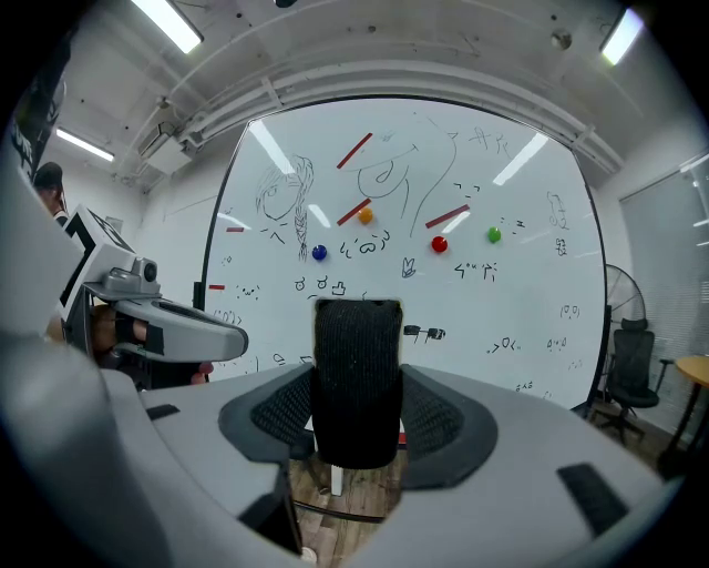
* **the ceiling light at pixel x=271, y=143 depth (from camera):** 0.364 meters.
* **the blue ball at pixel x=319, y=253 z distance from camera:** 0.307 meters.
